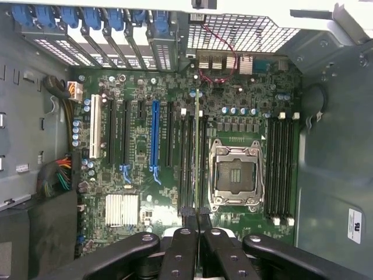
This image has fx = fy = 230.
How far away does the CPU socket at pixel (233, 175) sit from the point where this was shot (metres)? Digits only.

0.328

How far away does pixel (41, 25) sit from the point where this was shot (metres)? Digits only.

0.211

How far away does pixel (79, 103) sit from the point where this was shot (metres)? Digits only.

0.321

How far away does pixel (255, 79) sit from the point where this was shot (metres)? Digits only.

0.329

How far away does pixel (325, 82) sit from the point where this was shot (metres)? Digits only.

0.276

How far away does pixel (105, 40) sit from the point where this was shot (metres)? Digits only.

0.226

